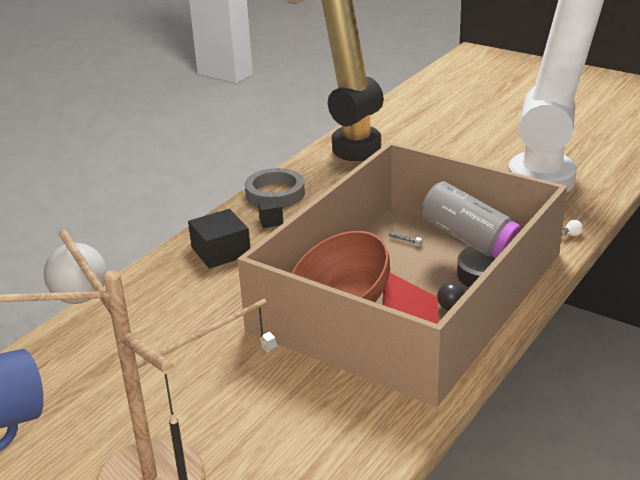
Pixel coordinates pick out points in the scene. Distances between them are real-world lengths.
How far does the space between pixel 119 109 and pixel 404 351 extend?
8.670 feet

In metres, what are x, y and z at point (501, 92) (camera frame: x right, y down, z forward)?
(0.380, -0.309, 1.962)

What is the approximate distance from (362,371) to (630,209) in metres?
0.622

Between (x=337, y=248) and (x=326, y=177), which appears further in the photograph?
(x=326, y=177)

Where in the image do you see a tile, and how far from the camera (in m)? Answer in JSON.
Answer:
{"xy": [410, 299], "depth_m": 1.268}

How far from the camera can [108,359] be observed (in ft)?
4.139

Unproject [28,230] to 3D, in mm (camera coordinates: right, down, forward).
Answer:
(-878, -29, 2822)

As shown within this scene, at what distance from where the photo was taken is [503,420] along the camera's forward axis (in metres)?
2.051

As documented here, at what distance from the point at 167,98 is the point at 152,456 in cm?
273.8

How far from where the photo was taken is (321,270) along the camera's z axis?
1.329 m

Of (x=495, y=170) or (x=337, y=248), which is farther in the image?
(x=495, y=170)

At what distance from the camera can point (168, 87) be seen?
146.59 inches

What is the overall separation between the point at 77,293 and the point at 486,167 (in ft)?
2.424

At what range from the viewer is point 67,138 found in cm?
335.9

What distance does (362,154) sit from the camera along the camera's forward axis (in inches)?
67.45

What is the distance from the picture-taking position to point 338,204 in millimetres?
1413

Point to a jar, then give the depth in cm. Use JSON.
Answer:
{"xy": [468, 219], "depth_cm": 133.9}

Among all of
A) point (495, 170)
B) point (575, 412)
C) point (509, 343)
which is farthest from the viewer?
point (575, 412)

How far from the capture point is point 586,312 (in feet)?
7.771
